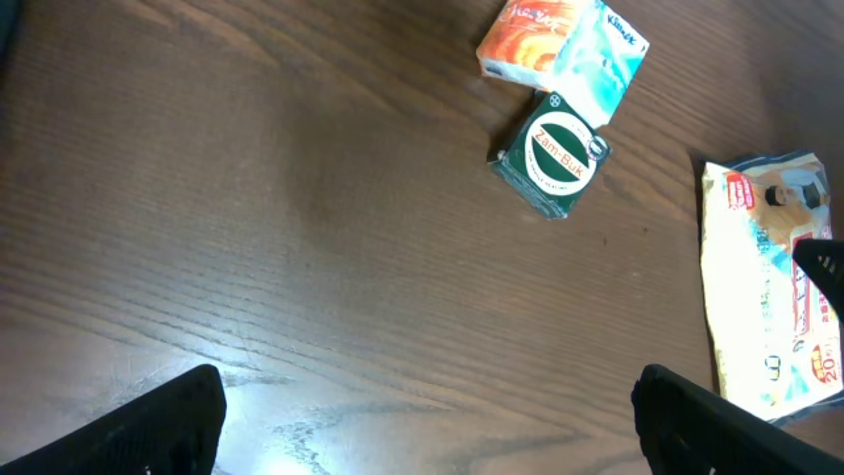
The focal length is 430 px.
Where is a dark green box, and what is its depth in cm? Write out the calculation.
Pixel: (549, 164)
Edge pixels: (522, 196), (585, 122)
Size in pixels = √((585 − 522)² + (196 − 122)²) = 97 px
Actual size ≈ 6.5 cm
Depth = focal length × actual size / size in pixels = 430 × 6.5 / 97 = 28.8 cm
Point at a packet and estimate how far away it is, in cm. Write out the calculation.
Pixel: (772, 318)
Edge pixels: (760, 157), (779, 418)
Size in pixels = √((779 − 760)² + (418 − 157)²) = 262 px
Actual size ≈ 22.1 cm
Depth = focal length × actual size / size in pixels = 430 × 22.1 / 262 = 36.3 cm
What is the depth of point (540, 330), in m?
0.31
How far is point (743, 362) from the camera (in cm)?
34.6
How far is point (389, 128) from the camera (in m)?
0.28
